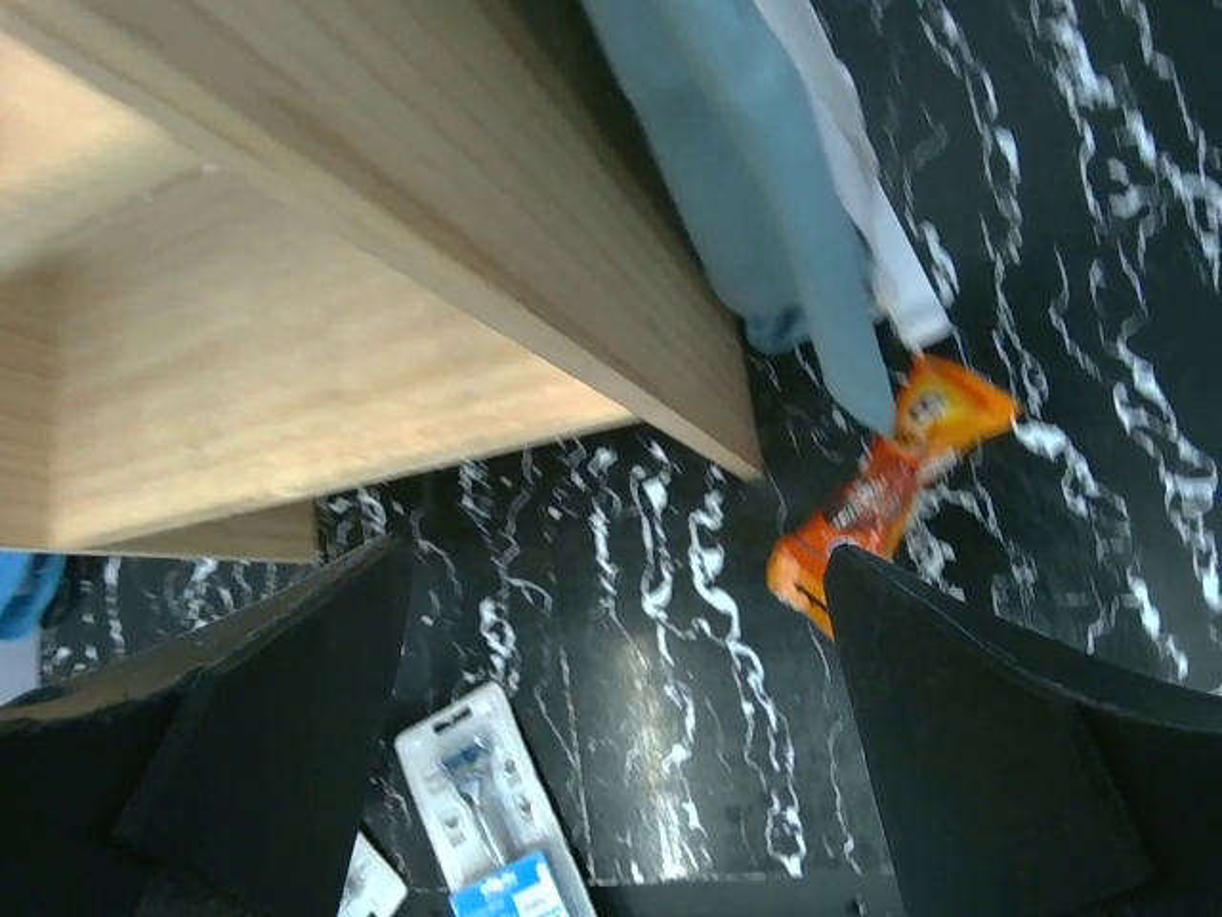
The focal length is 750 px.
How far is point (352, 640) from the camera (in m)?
0.121
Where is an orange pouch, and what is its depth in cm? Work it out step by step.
Position in the image: (879, 497)
Edges: (791, 606), (978, 374)
Apparent size = sqrt((978 - 791)^2 + (606 - 374)^2) = 298 px
Physical size: about 17.7 cm
Depth = focal length * physical size / apparent size = 750 * 17.7 / 298 = 44.5 cm
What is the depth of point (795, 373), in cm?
50.5
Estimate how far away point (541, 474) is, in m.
0.566
